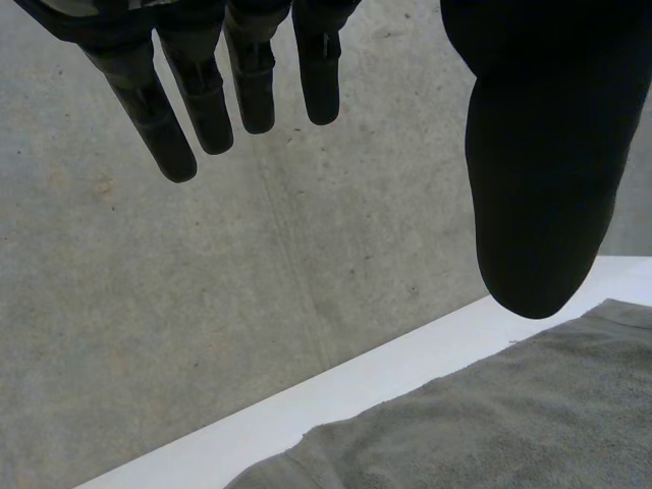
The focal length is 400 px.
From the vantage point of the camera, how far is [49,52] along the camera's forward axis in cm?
57.0

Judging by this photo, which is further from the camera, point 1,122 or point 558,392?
point 1,122

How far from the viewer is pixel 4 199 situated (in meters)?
0.55

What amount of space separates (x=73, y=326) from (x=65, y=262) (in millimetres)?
95

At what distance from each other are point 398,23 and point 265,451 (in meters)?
0.78

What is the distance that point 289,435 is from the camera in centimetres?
53.6

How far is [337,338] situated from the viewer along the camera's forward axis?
0.73 m

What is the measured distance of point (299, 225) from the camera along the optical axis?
0.71 metres

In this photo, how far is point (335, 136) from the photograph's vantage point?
0.73 meters

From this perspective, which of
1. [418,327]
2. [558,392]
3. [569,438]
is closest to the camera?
[569,438]

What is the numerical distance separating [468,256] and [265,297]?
1.424 feet

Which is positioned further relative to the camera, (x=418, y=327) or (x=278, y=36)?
(x=418, y=327)

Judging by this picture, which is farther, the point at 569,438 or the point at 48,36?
the point at 48,36

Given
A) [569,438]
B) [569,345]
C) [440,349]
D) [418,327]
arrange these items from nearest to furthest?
[569,438] < [569,345] < [440,349] < [418,327]

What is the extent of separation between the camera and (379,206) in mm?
762

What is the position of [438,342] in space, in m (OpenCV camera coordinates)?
(0.193, 0.164, 0.691)

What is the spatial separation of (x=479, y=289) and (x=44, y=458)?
808 mm

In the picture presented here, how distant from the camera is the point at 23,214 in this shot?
1.840 ft

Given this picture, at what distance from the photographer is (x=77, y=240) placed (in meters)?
0.58

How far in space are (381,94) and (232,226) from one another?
0.38m

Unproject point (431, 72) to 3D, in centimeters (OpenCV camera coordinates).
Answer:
(21.1, -35.4, 80.4)

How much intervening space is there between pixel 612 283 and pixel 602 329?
0.20 metres

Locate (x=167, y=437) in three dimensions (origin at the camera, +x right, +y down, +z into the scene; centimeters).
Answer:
(-25.2, 30.0, 62.7)
